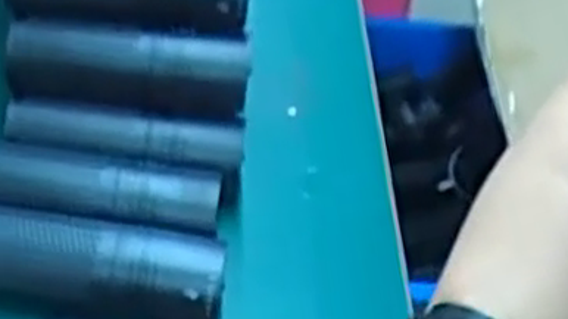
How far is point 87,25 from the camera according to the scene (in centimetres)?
66.2

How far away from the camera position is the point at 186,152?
26.58 inches

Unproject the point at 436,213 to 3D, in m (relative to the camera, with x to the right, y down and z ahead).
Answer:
(0.214, 0.077, 1.481)

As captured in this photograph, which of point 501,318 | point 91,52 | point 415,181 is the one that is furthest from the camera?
point 415,181

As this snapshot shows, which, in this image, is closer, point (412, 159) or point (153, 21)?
point (153, 21)

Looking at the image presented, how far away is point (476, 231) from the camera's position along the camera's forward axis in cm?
39.0

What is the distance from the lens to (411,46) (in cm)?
151.4

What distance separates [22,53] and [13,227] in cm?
12.9

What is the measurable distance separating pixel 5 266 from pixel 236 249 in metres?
0.17

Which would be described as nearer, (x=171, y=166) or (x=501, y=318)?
(x=501, y=318)

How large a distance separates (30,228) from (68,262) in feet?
0.10

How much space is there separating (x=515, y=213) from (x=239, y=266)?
0.36 metres

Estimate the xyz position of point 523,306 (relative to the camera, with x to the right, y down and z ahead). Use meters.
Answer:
(0.083, 0.051, 0.370)

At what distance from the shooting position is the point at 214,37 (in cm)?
67.7

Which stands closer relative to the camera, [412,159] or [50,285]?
[50,285]

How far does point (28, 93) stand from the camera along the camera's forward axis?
678 millimetres

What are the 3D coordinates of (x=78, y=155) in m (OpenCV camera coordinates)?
(-0.134, -0.003, 0.656)

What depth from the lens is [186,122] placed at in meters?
0.68

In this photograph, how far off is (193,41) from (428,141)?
0.85m

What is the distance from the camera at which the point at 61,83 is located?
26.75 inches

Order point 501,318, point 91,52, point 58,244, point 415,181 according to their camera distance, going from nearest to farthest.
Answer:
point 501,318, point 58,244, point 91,52, point 415,181

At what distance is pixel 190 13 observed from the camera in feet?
2.18

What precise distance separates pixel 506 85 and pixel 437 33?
21.10 inches
